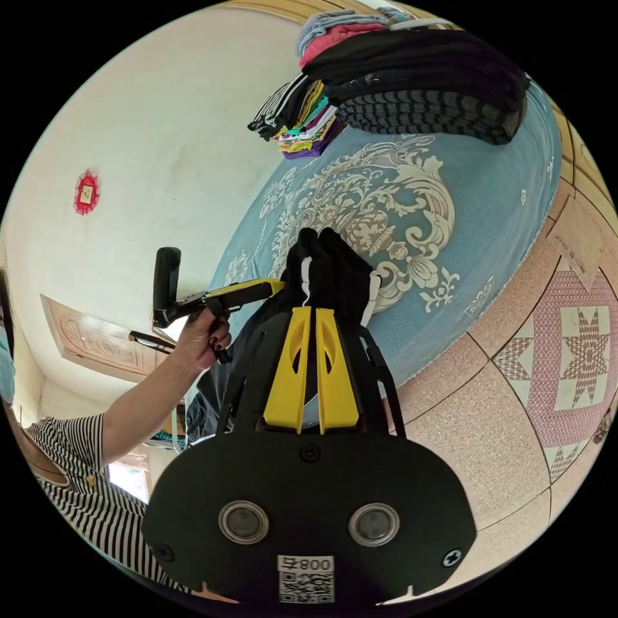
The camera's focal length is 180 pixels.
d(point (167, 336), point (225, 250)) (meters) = 0.852
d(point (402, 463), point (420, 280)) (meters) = 0.167
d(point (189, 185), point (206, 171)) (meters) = 0.112
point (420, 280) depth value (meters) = 0.162
